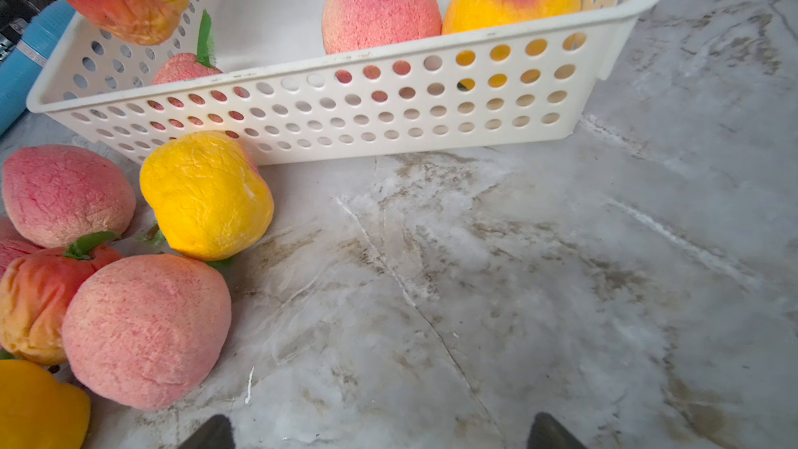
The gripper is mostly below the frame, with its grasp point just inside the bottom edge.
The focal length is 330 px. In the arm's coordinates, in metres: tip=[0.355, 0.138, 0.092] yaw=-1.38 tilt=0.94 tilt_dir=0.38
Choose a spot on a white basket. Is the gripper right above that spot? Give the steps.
White basket: pixel (304, 105)
Spot straight below the gripper: (423, 425)
Gap right in the picture ~ -0.048 m
Gap up in the picture ~ 0.144 m
Picture right, in the arm's axes = (cos(yaw), sin(yaw)) = (cos(-1.38), sin(-1.38)) = (0.190, -0.982)
Picture up, in the arm's axes = (-sin(yaw), cos(yaw)) = (0.982, 0.190)
Move = gap right * picture right + gap up * picture up = -0.048 * (0.190, -0.982) + 0.144 * (0.982, 0.190) = (0.132, 0.074) m
Target = tip + move = (0.355, 0.138) + (0.132, 0.074) = (0.487, 0.212) m
Distance to move = sqrt(0.132**2 + 0.074**2) = 0.151 m
Lined up (within 0.02 m)? 0.151 >= 0.02, so no
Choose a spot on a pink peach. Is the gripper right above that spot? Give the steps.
Pink peach: pixel (66, 189)
Spot straight below the gripper: (423, 425)
Gap right in the picture ~ -0.213 m
Gap up in the picture ~ 0.123 m
Picture right, in the arm's axes = (cos(yaw), sin(yaw)) = (cos(-1.38), sin(-1.38)) = (0.190, -0.982)
Picture up, in the arm's axes = (-sin(yaw), cos(yaw)) = (0.982, 0.190)
Move = gap right * picture right + gap up * picture up = -0.213 * (0.190, -0.982) + 0.123 * (0.982, 0.190) = (0.080, 0.233) m
Target = tip + move = (0.355, 0.138) + (0.080, 0.233) = (0.435, 0.371) m
Distance to move = sqrt(0.080**2 + 0.233**2) = 0.246 m
Lined up (within 0.02 m)? 0.246 >= 0.02, so no
